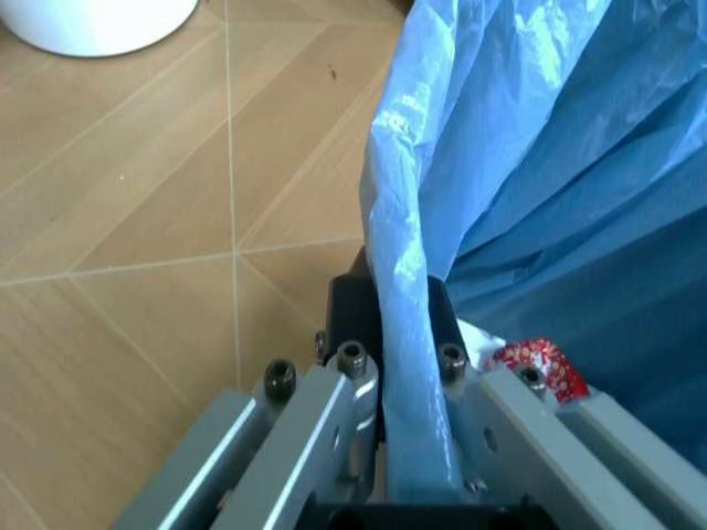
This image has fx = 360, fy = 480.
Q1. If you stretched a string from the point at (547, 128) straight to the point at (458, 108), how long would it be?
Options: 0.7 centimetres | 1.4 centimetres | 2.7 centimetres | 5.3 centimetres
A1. 5.3 centimetres

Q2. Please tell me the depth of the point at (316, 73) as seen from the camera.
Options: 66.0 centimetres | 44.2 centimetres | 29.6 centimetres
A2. 66.0 centimetres

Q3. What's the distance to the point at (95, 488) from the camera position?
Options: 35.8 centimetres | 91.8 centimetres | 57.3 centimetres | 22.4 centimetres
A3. 35.8 centimetres

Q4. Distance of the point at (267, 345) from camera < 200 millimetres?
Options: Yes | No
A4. No

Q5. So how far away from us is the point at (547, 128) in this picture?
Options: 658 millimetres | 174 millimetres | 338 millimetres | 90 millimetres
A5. 174 millimetres

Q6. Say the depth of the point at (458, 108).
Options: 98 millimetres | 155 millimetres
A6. 155 millimetres

